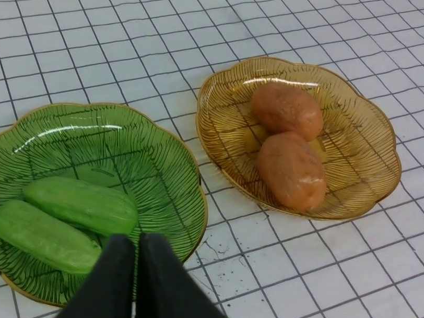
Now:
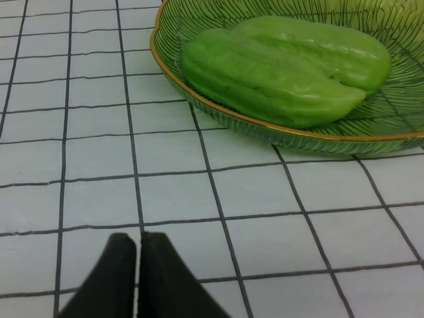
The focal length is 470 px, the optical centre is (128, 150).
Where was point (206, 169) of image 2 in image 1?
out of view
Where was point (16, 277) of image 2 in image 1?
out of view
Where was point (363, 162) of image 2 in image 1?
hidden
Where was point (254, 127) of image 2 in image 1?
[45, 298]
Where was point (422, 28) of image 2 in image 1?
[168, 159]
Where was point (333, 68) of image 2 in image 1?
[100, 227]
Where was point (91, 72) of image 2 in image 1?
out of view
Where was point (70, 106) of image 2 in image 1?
out of view
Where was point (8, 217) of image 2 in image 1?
out of view
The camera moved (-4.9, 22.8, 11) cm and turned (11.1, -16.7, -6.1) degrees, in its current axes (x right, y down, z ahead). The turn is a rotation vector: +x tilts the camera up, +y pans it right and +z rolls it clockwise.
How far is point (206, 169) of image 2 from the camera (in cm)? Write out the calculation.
Match in image 1: out of view, so can't triangulate
Estimated depth ≈ 30.9 cm
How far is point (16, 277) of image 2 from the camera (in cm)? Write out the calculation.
Match in image 1: out of view, so can't triangulate
Estimated depth ≈ 25.5 cm
